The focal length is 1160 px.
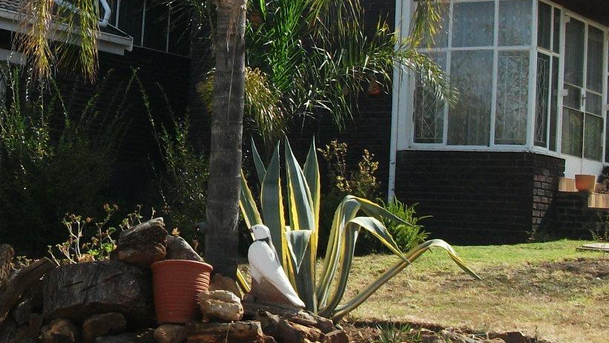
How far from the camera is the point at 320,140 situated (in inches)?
594

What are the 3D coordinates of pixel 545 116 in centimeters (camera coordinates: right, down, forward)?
(288, -67, 1449)

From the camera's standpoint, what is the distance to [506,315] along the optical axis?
8.76 metres

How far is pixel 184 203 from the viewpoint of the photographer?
39.6ft

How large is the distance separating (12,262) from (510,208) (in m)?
7.95

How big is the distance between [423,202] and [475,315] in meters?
5.68

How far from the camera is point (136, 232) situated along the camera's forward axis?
6.31 m

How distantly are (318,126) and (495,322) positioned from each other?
23.0 feet

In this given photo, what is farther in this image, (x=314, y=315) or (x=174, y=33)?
(x=174, y=33)

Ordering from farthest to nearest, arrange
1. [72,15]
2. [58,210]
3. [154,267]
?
1. [58,210]
2. [72,15]
3. [154,267]

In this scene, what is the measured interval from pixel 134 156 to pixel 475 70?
5.09 meters

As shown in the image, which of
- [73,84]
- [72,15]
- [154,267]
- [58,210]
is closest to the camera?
[154,267]

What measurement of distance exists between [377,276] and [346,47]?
13.3 feet

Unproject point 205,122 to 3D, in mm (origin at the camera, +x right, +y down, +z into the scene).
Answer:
(-1392, -679, 16226)

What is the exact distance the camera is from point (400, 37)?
14.3m

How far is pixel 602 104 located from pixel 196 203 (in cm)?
663

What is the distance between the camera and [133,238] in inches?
247

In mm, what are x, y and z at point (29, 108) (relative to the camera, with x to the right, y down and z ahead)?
(-3050, -689, 12623)

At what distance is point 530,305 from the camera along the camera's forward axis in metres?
9.26

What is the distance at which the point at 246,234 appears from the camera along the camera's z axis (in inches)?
476

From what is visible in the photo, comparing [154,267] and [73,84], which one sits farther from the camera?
[73,84]

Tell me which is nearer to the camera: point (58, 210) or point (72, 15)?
point (72, 15)

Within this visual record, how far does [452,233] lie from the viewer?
1419 centimetres
